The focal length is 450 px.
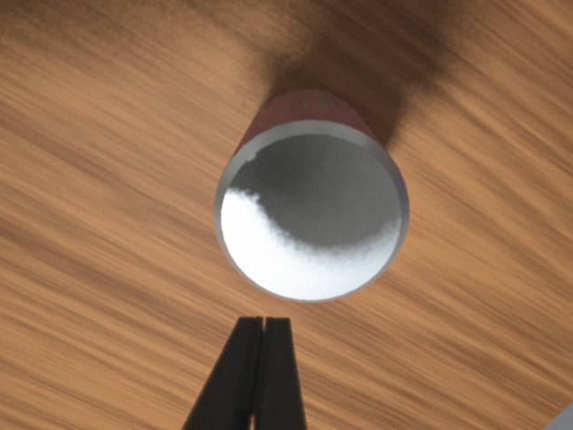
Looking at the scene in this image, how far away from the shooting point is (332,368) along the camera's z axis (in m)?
0.326

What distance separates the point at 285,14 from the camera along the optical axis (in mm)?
240

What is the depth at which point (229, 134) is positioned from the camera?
10.42 inches

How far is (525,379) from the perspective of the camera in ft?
1.066

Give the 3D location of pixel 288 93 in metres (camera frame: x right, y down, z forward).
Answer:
(0.001, -0.066, 0.242)

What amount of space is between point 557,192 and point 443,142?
0.262ft

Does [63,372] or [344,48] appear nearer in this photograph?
[344,48]

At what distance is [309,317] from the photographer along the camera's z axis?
310 millimetres

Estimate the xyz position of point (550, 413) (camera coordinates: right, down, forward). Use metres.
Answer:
(0.201, 0.151, 0.336)

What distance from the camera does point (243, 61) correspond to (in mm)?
249

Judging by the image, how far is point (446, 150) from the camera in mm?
264

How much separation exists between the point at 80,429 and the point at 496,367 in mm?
320

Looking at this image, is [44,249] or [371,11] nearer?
[371,11]

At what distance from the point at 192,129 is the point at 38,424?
0.878 feet

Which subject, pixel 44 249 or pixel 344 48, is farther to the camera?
pixel 44 249

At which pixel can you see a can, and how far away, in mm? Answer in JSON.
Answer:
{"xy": [311, 201], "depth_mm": 162}

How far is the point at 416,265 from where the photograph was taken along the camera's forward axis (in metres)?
0.293

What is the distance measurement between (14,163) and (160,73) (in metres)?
0.108
